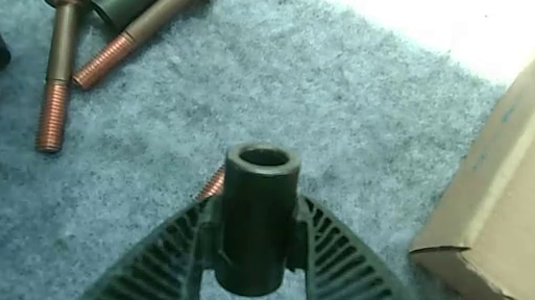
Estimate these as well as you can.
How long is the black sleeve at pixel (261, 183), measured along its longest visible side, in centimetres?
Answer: 3.9 centimetres
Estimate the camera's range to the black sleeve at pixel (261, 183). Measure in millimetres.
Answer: 112 millimetres
